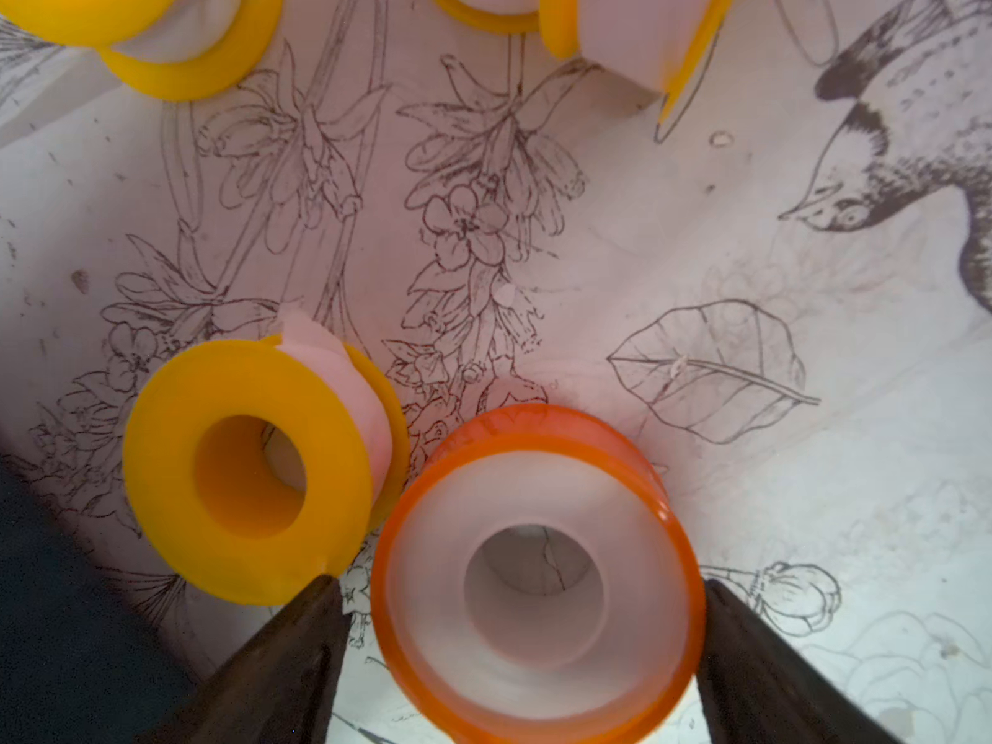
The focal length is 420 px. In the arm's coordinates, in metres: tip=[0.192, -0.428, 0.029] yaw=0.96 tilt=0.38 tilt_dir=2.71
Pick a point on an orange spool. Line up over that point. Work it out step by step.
Orange spool: at (534, 581)
Spot straight below the gripper: (524, 561)
Offset right in the image ≈ 0.003 m
Offset up in the image ≈ -0.005 m
Image right, in the arm's axes = (cos(yaw), sin(yaw)) = (cos(0.96), sin(0.96)) = (0.574, 0.819)
Image up, in the arm's axes = (-sin(yaw), cos(yaw)) = (-0.819, 0.574)
Move = offset right · image right + offset up · image up = 0.003 · (0.574, 0.819) + (-0.005) · (-0.819, 0.574) = (0.006, 0.000) m
Goal = tip + move = (0.192, -0.428) + (0.006, 0.000) = (0.198, -0.428) m
Length of the move = √(0.006² + 0.000²) = 0.006 m
Already lined up (within 0.02 m)? 0.006 < 0.02, so yes
